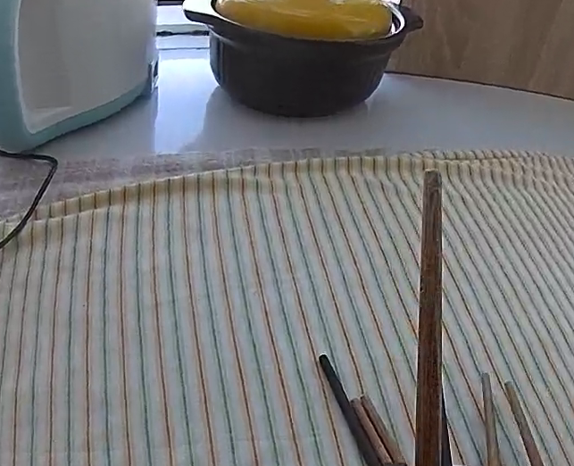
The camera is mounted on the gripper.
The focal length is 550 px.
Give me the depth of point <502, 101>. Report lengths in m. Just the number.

0.522

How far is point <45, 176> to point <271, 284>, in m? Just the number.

0.182

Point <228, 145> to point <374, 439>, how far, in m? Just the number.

0.244

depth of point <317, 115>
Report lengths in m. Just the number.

0.437

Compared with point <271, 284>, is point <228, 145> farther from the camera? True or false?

true

